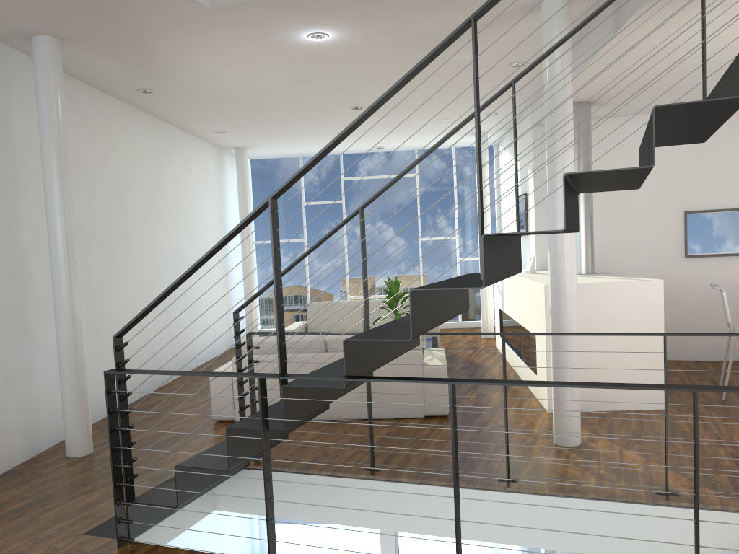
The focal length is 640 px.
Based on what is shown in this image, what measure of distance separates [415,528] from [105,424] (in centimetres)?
245

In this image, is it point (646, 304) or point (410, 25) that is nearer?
point (410, 25)

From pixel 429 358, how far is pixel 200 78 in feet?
8.47

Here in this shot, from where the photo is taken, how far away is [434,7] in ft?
11.2

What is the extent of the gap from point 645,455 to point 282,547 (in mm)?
6155

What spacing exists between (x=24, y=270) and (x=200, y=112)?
2472 millimetres

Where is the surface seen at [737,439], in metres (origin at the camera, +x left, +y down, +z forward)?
(-2.01, 0.79, 3.48)

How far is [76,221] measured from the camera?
14.4ft

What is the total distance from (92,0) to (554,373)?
304 cm

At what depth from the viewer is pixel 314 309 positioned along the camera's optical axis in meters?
7.00

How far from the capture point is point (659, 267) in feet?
18.7

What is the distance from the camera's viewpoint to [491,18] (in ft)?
11.9

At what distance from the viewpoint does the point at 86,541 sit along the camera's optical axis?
2.61m

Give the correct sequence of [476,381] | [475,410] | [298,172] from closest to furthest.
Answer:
[476,381]
[298,172]
[475,410]

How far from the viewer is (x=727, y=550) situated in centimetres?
266

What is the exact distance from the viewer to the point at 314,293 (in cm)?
876

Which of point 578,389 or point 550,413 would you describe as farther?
point 550,413

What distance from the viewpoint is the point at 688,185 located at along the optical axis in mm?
5578

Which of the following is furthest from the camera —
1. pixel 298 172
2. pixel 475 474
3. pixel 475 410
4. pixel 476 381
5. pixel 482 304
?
pixel 482 304

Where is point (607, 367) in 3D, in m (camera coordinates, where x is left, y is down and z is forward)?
(-1.55, 0.48, 4.16)

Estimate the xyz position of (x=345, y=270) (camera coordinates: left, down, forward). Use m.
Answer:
(0.33, -0.32, 8.71)

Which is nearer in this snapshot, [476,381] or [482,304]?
[476,381]

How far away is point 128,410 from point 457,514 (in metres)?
1.32
